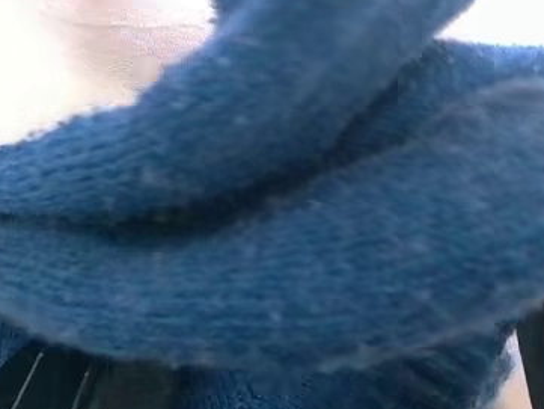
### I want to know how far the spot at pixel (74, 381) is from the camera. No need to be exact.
6 cm

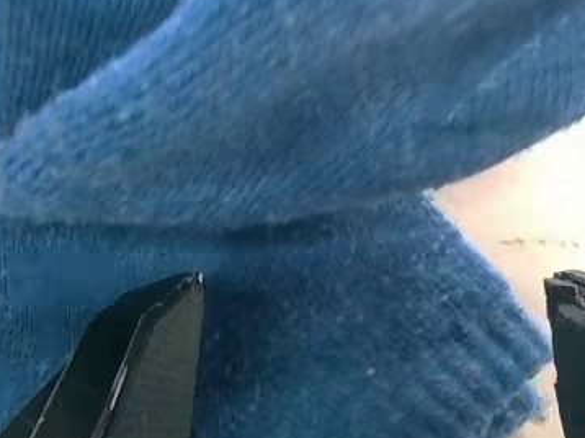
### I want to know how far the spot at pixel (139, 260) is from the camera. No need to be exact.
10 cm

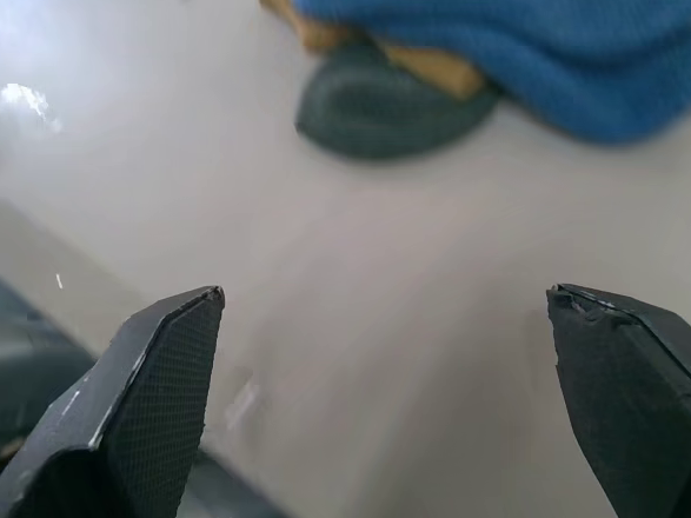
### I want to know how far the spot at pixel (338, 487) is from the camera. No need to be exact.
11 cm

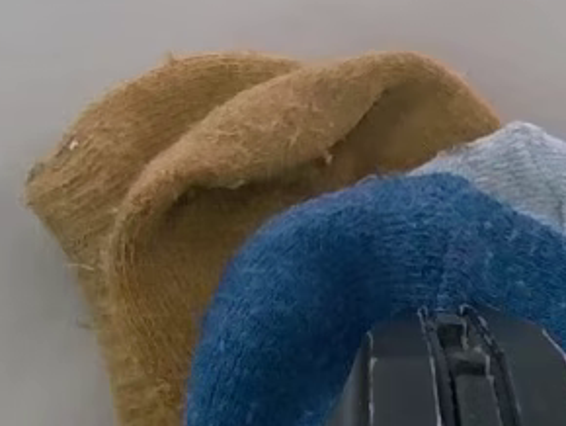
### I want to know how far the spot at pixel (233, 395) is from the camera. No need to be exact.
9 cm

